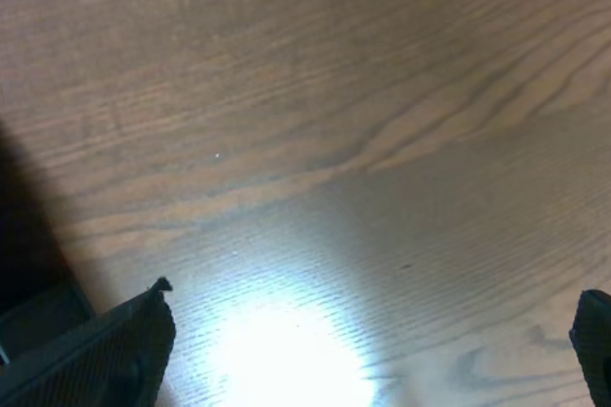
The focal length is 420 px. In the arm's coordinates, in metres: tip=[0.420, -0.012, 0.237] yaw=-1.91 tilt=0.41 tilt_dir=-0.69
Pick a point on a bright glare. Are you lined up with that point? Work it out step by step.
Bright glare: at (286, 363)
Going straight down, the gripper lands at: (325, 201)
Gap right in the picture ~ -0.032 m
Gap up in the picture ~ -0.137 m
Picture right, in the arm's axes = (cos(yaw), sin(yaw)) = (cos(-1.91), sin(-1.91)) = (-0.333, -0.943)
Picture up, in the arm's axes = (-sin(yaw), cos(yaw)) = (0.943, -0.333)
Move = gap right * picture right + gap up * picture up = -0.032 * (-0.333, -0.943) + (-0.137) * (0.943, -0.333) = (-0.119, 0.076) m
New position = tip + move = (0.420, -0.012) + (-0.119, 0.076) = (0.301, 0.064) m
Length of the move = sqrt((-0.119)**2 + 0.076**2) = 0.141 m
Lined up (within 0.02 m)? 0.141 >= 0.02, so no
